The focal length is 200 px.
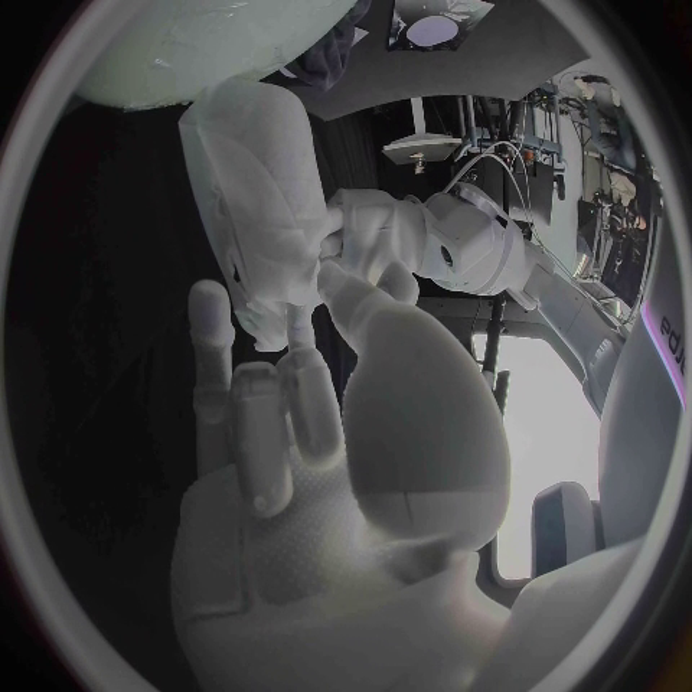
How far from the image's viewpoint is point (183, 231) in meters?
0.37

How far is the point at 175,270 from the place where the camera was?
1.193ft

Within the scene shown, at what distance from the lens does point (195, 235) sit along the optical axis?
0.40m
